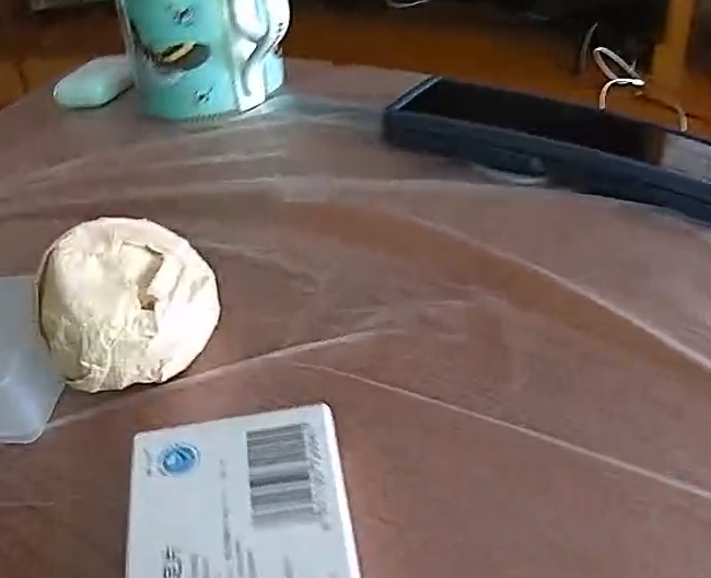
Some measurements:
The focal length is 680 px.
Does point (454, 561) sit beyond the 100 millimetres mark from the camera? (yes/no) Yes.
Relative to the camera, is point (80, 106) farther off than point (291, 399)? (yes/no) Yes.
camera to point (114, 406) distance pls 188 millimetres.
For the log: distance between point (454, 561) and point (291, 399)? 67 millimetres.
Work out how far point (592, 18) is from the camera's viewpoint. 1240 millimetres.
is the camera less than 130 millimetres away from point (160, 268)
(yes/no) No.
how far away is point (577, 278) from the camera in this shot 223 millimetres.
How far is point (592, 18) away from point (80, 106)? 1154 millimetres.
